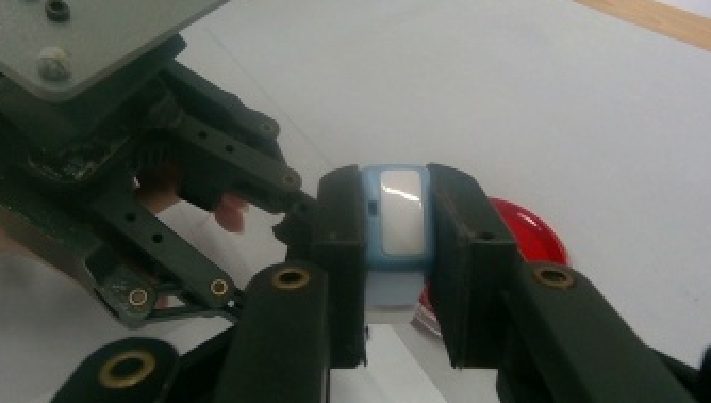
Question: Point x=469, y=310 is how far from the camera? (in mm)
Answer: 76 mm

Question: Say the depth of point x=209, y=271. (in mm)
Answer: 139 mm

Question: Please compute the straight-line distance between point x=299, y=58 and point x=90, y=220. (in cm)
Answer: 27.9 cm

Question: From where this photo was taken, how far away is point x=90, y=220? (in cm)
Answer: 13.4 cm

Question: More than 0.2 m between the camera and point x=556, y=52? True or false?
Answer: true

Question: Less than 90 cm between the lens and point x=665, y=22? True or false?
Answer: true

